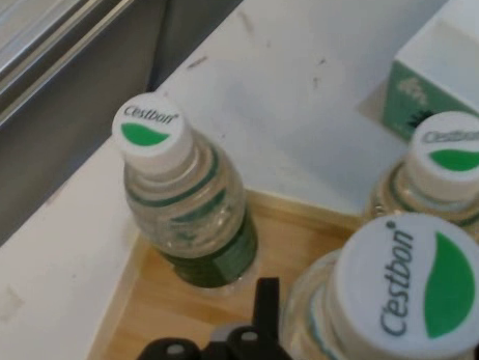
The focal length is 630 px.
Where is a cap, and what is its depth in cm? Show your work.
Position in the image: (453, 154)
Opposite edges: (438, 198), (467, 113)
Size in the image = √((467 − 438)² + (198 − 113)²) = 90 px
Real size ≈ 3.6 cm
Distance from the camera = focal length × real size ÷ size in the image = 630 × 3.6 ÷ 90 = 25.2 cm
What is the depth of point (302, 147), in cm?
47.0
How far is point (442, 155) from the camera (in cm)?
24.4
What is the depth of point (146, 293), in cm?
43.8
